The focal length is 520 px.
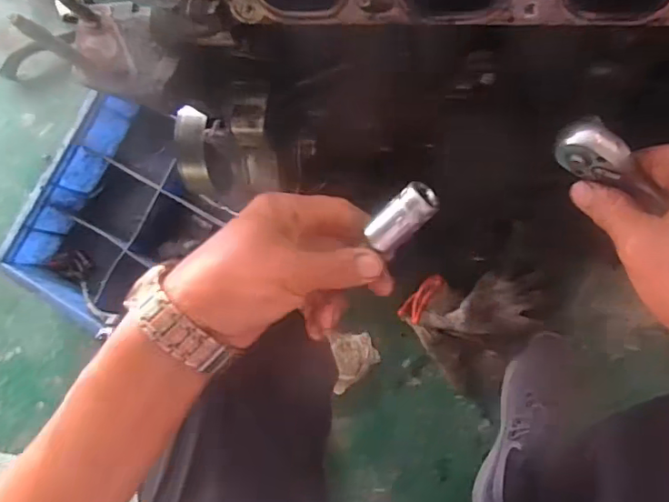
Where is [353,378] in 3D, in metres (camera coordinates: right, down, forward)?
(0.028, 0.183, 0.751)

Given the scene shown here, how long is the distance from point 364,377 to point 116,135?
0.558m

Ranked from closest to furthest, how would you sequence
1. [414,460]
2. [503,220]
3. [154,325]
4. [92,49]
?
[154,325] → [92,49] → [503,220] → [414,460]

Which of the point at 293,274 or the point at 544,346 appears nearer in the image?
the point at 293,274

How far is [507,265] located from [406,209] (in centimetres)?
43.4

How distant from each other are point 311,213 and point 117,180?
27.57 inches

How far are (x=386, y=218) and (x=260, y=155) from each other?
0.173m

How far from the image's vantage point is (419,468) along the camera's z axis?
725 mm

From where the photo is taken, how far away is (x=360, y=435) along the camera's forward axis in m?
0.746

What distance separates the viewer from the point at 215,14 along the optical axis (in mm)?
322

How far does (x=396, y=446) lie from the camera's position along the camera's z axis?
0.738 metres

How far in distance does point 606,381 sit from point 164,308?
66.9 cm

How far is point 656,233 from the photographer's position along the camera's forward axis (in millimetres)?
268

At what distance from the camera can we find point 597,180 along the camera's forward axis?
302 mm

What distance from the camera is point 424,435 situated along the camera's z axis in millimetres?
738

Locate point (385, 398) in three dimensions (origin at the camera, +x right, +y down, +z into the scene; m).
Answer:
(0.075, 0.215, 0.757)

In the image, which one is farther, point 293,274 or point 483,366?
point 483,366

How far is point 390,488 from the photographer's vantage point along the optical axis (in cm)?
72.1

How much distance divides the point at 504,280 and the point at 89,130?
0.648 m

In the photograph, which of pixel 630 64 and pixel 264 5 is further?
pixel 630 64

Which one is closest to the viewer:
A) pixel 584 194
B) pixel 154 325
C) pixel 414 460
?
pixel 154 325

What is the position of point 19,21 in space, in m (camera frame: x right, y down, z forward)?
(-0.181, -0.132, 0.316)

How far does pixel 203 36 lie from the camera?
33.1 centimetres
